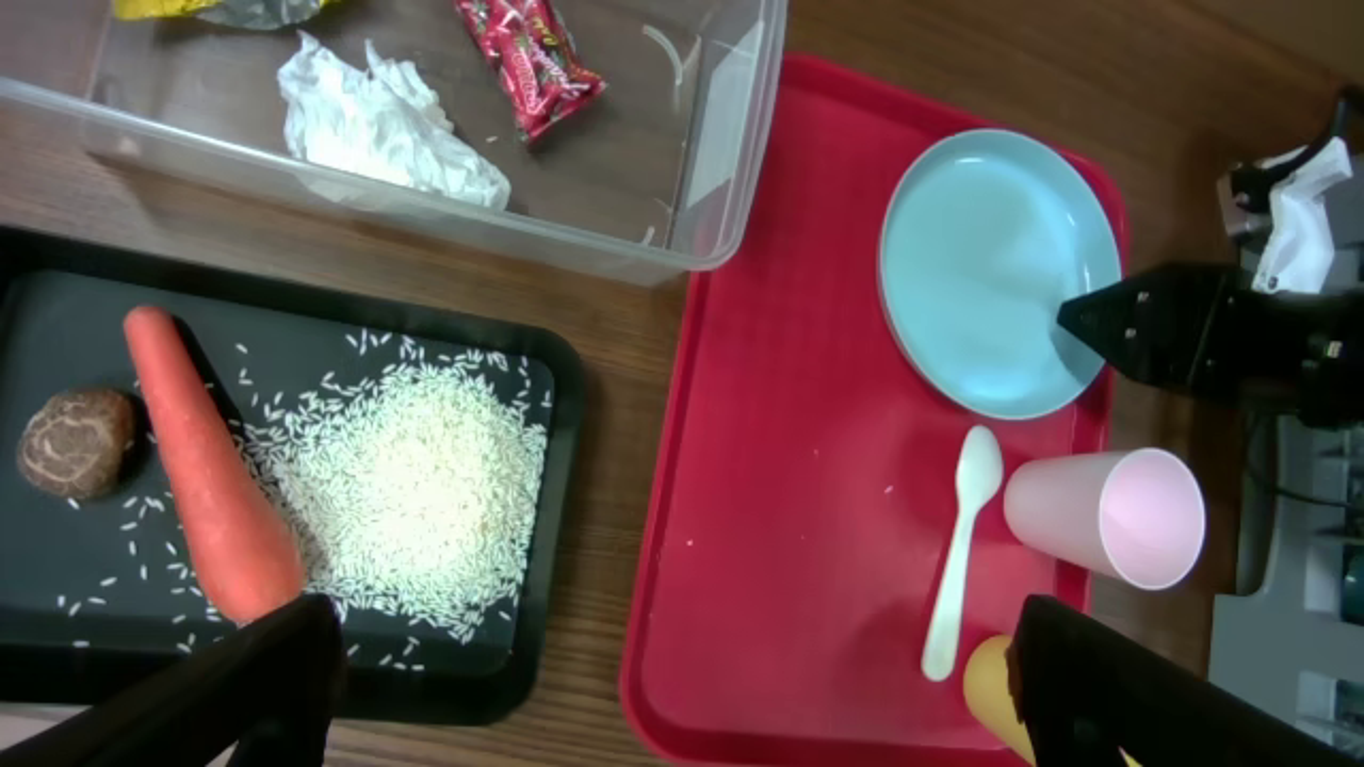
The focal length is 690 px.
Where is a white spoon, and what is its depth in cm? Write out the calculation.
Pixel: (983, 461)
Edge pixels: (927, 677), (990, 431)
Apparent size = √((990 − 927)² + (677 − 431)²) = 254 px
Real size ≈ 15.6 cm
Depth = focal length × real size / apparent size = 690 × 15.6 / 254 = 42.4 cm
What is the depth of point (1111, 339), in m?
0.392
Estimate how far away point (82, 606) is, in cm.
30.5
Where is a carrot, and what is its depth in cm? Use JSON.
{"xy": [244, 552], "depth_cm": 29.2}
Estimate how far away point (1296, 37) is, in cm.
55.9
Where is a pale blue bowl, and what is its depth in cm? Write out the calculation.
Pixel: (996, 235)
Edge pixels: (970, 410), (1025, 137)
Apparent size = √((1025 − 970)² + (410 − 137)²) = 278 px
Real size ≈ 18.5 cm
Depth = focal length × real size / apparent size = 690 × 18.5 / 278 = 45.9 cm
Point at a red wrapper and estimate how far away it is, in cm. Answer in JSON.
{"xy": [523, 39], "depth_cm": 35.0}
